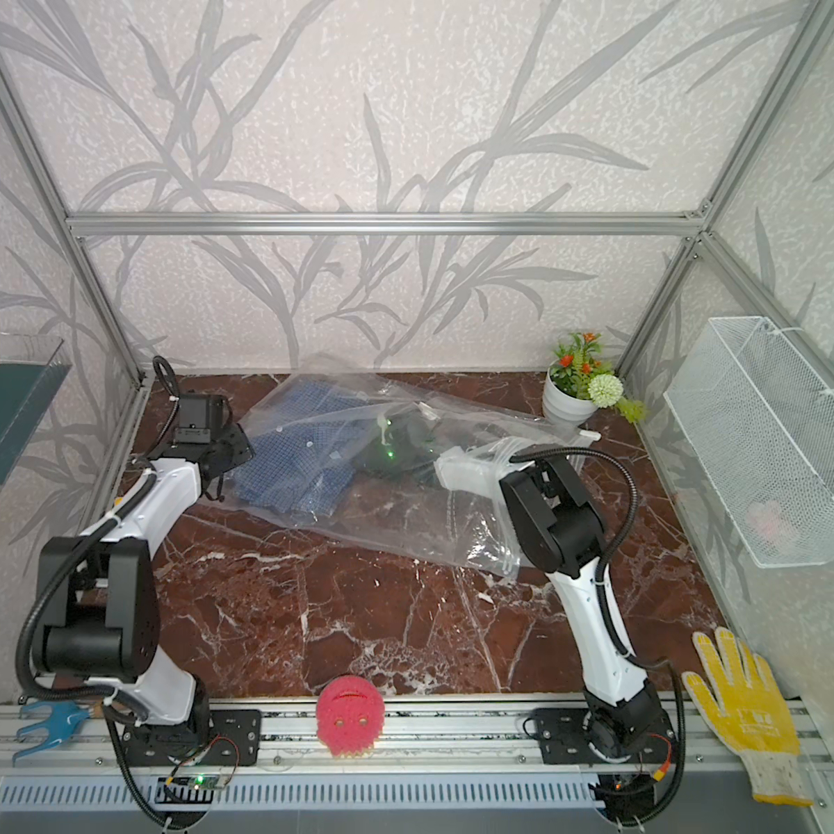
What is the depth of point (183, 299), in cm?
110.7
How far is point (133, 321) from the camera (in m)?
1.150
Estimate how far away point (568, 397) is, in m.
1.032
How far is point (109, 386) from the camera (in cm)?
117.4
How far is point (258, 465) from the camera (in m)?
1.013
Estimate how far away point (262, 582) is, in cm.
90.5
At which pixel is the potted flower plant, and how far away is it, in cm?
(577, 384), 103.1 cm
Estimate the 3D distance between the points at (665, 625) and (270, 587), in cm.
67.5
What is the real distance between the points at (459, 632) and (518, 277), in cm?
71.2
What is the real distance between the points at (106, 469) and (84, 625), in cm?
72.9
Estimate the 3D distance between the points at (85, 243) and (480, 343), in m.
0.864
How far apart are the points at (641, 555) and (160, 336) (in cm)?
110.1
